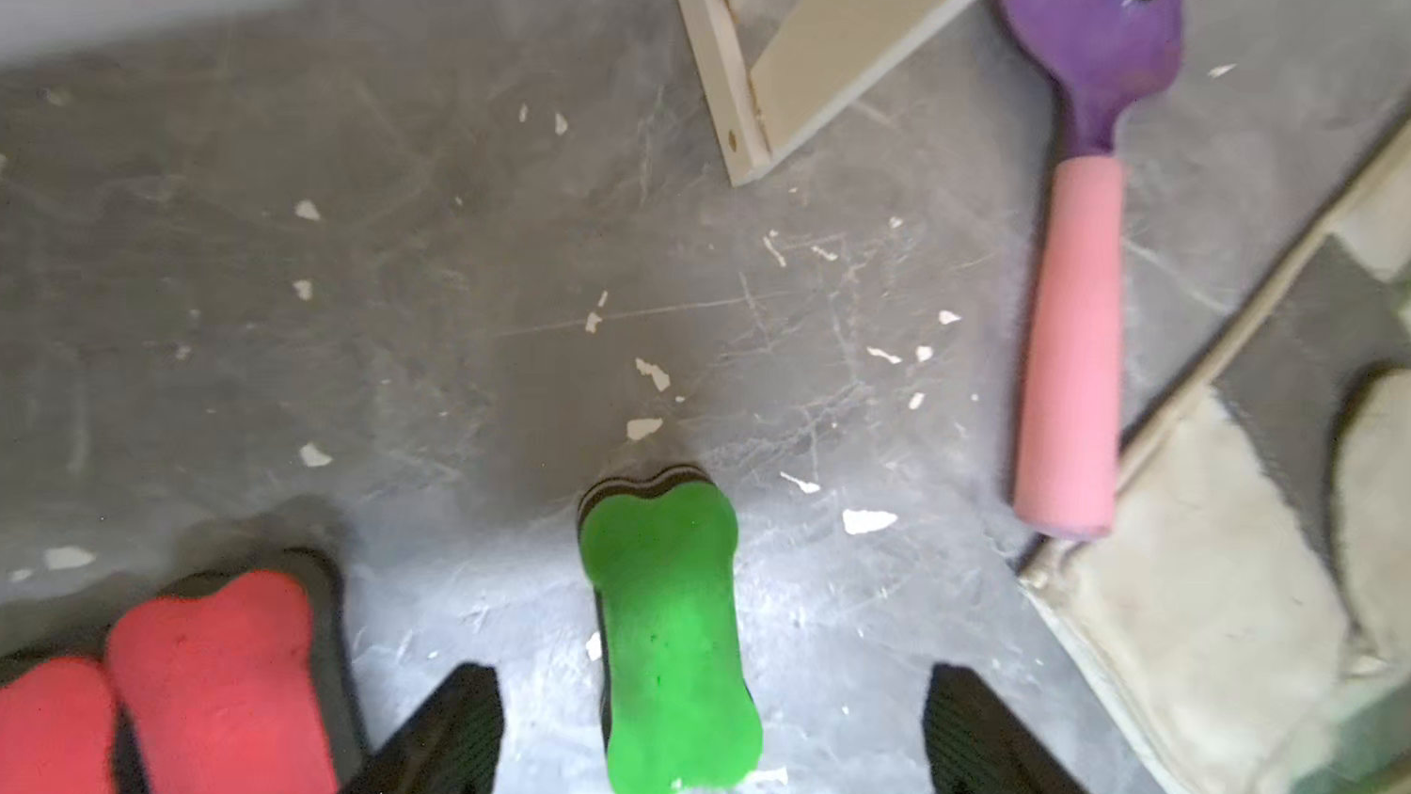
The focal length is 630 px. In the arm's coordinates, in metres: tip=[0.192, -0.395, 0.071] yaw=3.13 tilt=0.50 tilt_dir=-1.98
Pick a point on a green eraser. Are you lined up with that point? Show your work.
Green eraser: at (657, 540)
Spot straight below the gripper: (652, 565)
Error right in the image ≈ 0.001 m
Error up in the image ≈ 0.006 m
Image right, in the arm's axes = (cos(yaw), sin(yaw)) = (cos(3.13), sin(3.13)) = (-1.000, 0.012)
Image up, in the arm's axes = (-sin(yaw), cos(yaw)) = (-0.012, -1.000)
Move = error right · image right + error up · image up = 0.001 · (-1.000, 0.012) + 0.006 · (-0.012, -1.000) = (-0.001, -0.006) m
Goal = tip + move = (0.192, -0.395) + (-0.001, -0.006) = (0.191, -0.401) m
Distance to move = √((-0.001)² + (-0.006)²) = 0.006 m
Lined up (within 0.02 m)? 0.006 < 0.02, so yes
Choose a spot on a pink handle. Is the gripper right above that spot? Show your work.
Pink handle: at (1065, 485)
Spot straight below the gripper: (652, 565)
Error right in the image ≈ 0.117 m
Error up in the image ≈ 0.012 m
Image right, in the arm's axes = (cos(yaw), sin(yaw)) = (cos(3.13), sin(3.13)) = (-1.000, 0.012)
Image up, in the arm's axes = (-sin(yaw), cos(yaw)) = (-0.012, -1.000)
Move = error right · image right + error up · image up = 0.117 · (-1.000, 0.012) + 0.012 · (-0.012, -1.000) = (-0.117, -0.011) m
Goal = tip + move = (0.192, -0.395) + (-0.117, -0.011) = (0.075, -0.406) m
Distance to move = √((-0.117)² + (-0.011)²) = 0.118 m
Lined up (within 0.02 m)? 0.118 ≥ 0.02, so no
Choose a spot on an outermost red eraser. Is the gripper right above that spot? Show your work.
Outermost red eraser: at (205, 658)
Spot straight below the gripper: (652, 565)
Error right in the image ≈ -0.097 m
Error up in the image ≈ -0.012 m
Image right, in the arm's axes = (cos(yaw), sin(yaw)) = (cos(3.13), sin(3.13)) = (-1.000, 0.012)
Image up, in the arm's axes = (-sin(yaw), cos(yaw)) = (-0.012, -1.000)
Move = error right · image right + error up · image up = -0.097 · (-1.000, 0.012) + (-0.012) · (-0.012, -1.000) = (0.097, 0.011) m
Goal = tip + move = (0.192, -0.395) + (0.097, 0.011) = (0.289, -0.384) m
Distance to move = √(0.097² + 0.011²) = 0.098 m
Lined up (within 0.02 m)? 0.098 ≥ 0.02, so no
